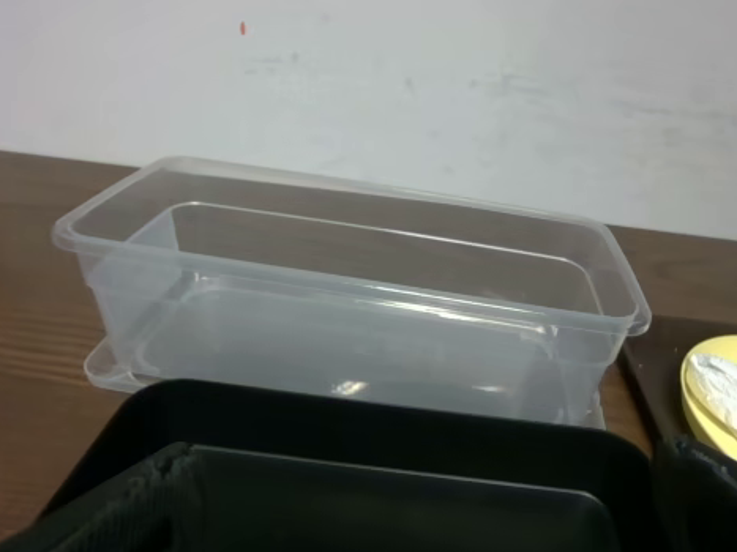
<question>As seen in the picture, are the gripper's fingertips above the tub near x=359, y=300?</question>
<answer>no</answer>
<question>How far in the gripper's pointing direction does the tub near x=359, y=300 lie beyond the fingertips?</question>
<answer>0.159 meters</answer>
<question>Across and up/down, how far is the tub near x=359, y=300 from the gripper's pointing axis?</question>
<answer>left 0.033 meters / down 0.049 meters</answer>
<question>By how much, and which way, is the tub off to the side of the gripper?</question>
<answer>left 0.033 meters</answer>
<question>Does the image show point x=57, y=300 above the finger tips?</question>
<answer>yes</answer>
